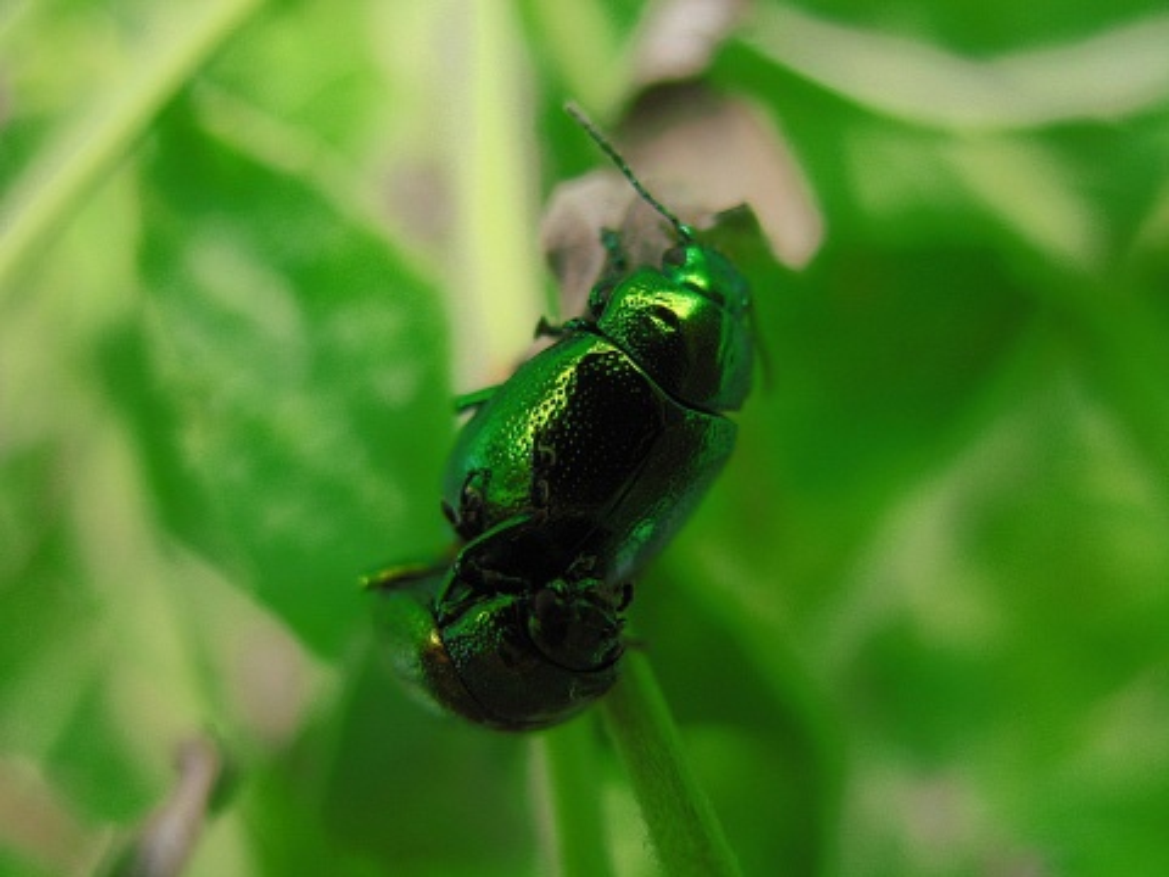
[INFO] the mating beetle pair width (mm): 5
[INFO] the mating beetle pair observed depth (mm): 53
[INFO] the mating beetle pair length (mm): 13
